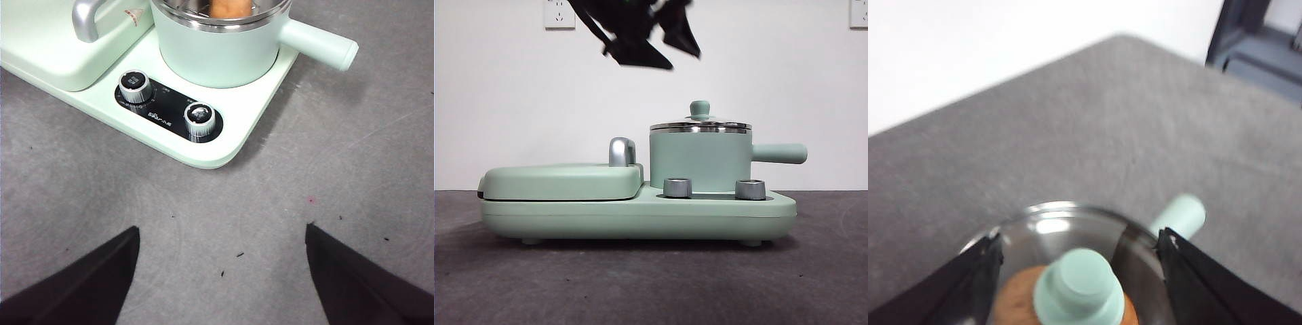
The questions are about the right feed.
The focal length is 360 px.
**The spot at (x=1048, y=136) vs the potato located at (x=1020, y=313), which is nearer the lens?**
Looks like the potato located at (x=1020, y=313).

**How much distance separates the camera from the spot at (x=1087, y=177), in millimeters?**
Roughly 500 mm.

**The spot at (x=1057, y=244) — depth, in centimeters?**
26.4 cm from the camera.

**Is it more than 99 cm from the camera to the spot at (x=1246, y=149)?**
Nope

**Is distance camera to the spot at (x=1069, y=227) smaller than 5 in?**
Nope

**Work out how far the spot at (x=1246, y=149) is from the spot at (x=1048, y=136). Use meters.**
It comes to 0.319 m.

